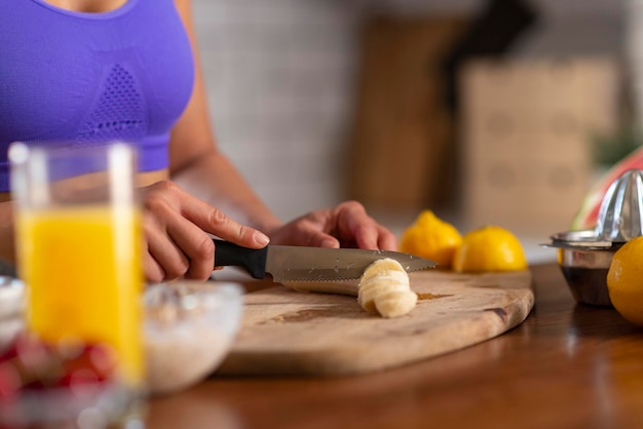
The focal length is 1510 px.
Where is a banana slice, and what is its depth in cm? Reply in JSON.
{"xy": [386, 289], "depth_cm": 116.4}
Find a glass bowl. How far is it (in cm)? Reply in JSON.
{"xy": [188, 330], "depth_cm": 97.8}
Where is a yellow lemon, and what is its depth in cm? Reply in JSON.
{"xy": [489, 251], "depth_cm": 140.7}
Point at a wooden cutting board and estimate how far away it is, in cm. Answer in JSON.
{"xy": [371, 335], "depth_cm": 110.9}
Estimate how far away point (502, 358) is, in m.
1.103
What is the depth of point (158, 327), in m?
0.975
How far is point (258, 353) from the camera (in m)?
1.059
